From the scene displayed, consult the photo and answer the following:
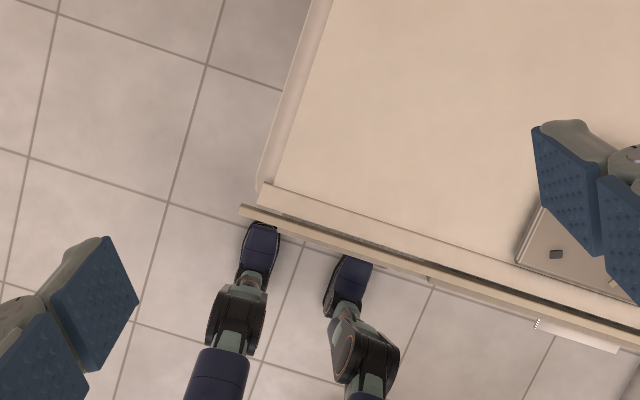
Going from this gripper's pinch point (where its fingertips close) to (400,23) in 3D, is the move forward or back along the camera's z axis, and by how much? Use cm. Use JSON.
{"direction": "forward", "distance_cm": 39.2}

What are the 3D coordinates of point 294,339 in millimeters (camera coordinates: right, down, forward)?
(-69, 378, 1624)

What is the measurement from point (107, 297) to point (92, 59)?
1.38 meters

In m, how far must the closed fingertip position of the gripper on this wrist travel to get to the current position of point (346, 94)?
0.43

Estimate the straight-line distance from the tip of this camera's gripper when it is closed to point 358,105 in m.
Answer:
0.43

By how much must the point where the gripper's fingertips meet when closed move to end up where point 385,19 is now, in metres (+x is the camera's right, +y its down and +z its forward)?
(0.061, -0.178, 0.391)

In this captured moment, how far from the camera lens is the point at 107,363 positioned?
1657 mm

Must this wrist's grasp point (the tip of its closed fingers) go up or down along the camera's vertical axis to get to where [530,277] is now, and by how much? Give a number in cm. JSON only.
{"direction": "down", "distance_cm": 7.4}

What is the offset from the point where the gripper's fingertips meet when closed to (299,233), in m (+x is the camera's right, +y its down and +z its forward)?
(-0.022, 0.026, 0.449)

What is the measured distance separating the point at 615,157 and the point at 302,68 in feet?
1.56

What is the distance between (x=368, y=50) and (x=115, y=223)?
113.9cm

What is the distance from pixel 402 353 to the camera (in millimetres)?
1630

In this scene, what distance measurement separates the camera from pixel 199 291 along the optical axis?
1587mm

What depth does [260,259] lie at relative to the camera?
1.48 metres

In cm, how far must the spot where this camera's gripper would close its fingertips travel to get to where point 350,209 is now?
44.8

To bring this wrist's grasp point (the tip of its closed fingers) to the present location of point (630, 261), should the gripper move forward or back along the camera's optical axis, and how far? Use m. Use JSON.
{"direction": "back", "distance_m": 0.051}

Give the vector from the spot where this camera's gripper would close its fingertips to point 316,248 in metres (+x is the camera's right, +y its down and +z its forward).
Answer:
(-0.010, 0.117, 1.374)

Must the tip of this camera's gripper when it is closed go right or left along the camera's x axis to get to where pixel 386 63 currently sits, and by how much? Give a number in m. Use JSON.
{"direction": "right", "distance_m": 0.063}

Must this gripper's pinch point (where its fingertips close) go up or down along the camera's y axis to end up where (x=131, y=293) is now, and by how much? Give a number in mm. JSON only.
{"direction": "down", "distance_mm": 20}

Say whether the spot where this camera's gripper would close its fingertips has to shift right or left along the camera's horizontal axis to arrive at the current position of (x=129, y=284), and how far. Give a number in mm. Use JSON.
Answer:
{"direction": "left", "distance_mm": 59}
